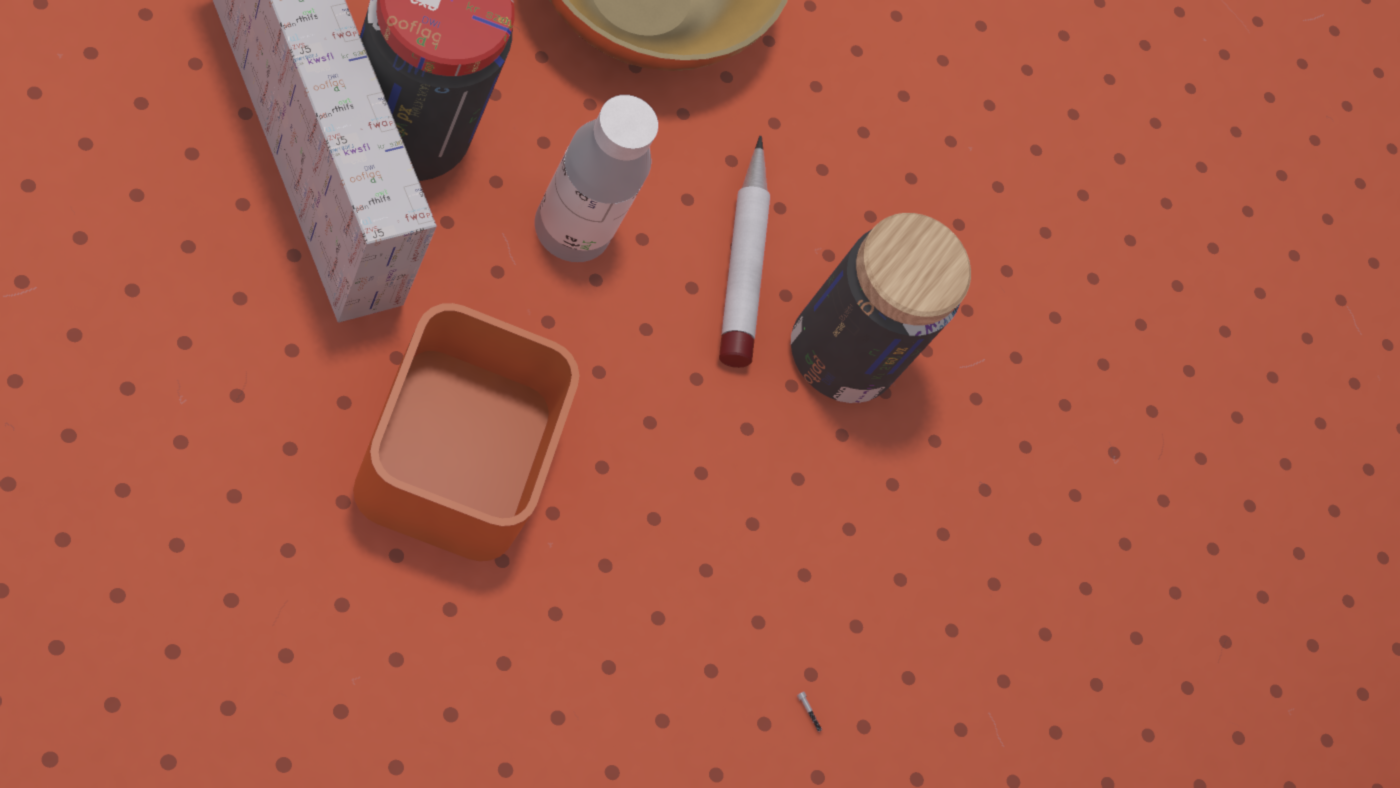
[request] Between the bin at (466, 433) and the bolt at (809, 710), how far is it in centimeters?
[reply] 23
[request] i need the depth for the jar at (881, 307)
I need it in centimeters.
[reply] 121
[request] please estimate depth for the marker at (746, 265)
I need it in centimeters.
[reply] 130
